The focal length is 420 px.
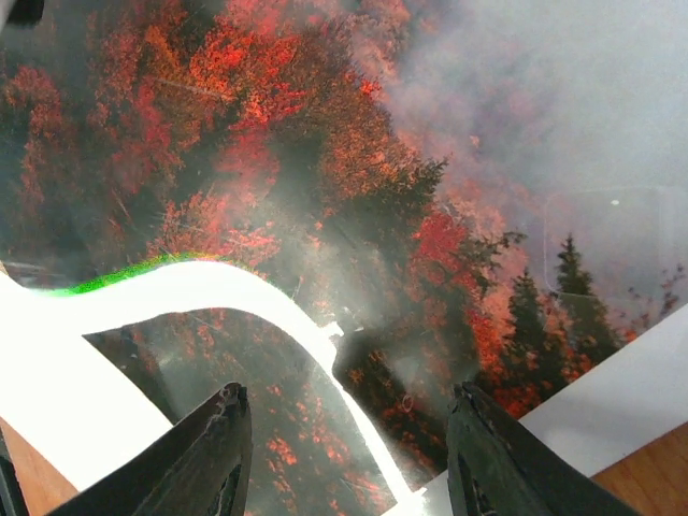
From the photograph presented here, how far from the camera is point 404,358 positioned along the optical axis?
10.3cm

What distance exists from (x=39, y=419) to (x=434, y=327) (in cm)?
19.6

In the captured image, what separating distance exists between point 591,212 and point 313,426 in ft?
0.287

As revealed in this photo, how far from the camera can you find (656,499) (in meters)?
0.080

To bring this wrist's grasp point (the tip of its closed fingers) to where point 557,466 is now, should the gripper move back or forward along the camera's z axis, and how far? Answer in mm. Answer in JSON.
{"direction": "back", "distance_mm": 37}

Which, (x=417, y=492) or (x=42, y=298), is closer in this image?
(x=417, y=492)

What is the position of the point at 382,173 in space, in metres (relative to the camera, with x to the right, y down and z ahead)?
(0.010, -0.021, 0.105)

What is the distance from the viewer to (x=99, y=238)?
16.6cm

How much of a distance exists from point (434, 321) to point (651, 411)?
45 millimetres

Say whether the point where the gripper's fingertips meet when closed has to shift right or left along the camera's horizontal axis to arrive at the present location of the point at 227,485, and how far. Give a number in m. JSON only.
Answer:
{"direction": "left", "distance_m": 0.024}

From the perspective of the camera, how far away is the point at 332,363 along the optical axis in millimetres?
113

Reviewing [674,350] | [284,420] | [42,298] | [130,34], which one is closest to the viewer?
[674,350]

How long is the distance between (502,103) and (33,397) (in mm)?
229

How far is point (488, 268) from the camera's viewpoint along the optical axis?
9.3 centimetres

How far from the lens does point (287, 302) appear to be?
0.395ft

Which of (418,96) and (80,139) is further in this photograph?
(80,139)

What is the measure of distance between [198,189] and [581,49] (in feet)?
0.365

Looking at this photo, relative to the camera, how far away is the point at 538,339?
89mm

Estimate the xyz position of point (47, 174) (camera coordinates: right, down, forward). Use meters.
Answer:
(-0.131, -0.036, 0.184)

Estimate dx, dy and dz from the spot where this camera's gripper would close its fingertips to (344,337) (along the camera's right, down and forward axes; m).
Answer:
(-0.001, -0.011, 0.016)

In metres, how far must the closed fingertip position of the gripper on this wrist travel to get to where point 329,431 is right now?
0.025

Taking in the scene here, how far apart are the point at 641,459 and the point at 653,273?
36 millimetres

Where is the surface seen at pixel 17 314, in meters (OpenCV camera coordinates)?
(-0.156, 0.028, 0.199)

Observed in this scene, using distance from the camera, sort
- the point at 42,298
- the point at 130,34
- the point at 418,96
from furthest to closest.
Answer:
the point at 42,298 → the point at 130,34 → the point at 418,96

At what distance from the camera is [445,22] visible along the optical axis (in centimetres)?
9.7

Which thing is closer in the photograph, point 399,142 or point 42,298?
point 399,142

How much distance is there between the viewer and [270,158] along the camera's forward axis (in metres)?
0.122
